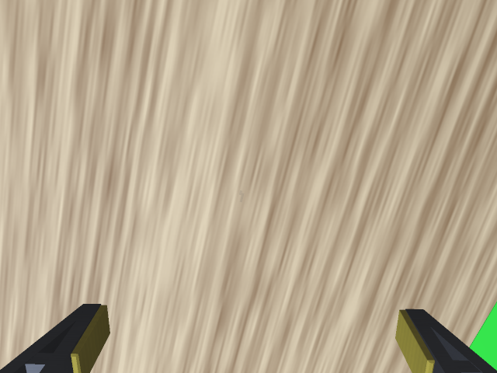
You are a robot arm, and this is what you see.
> By how much, and which way, is the spot at pixel (x=495, y=50) off to the side of the gripper? Roughly is fine.
Right by 6 cm.
> Where do I need to move, side to side and up and down, to be pointing at the spot at pixel (x=482, y=235)? Roughly is fine.
Right by 6 cm and up by 2 cm.
> Say the move that gets the fingers lined up with the spot at pixel (x=232, y=31). Roughly is fine.
Left by 0 cm and up by 7 cm.
> Which one, up or down in the camera frame, makes the tool point straight at the spot at pixel (x=495, y=50)?
Up.
> find the forward offset of the spot at pixel (x=495, y=50) from the fingertips along the approach axis
Roughly is fine.
Around 1 cm.
